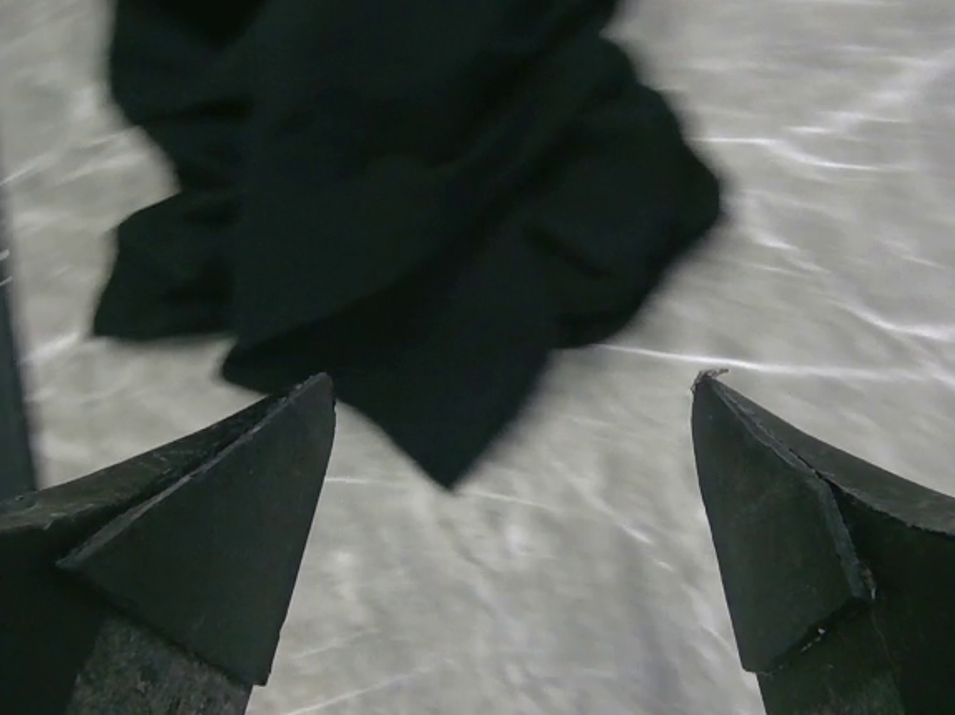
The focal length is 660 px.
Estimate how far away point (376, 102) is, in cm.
21.3
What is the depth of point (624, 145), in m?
0.24
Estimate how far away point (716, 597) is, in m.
0.28
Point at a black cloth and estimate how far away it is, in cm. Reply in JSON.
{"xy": [440, 190], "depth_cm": 22.2}
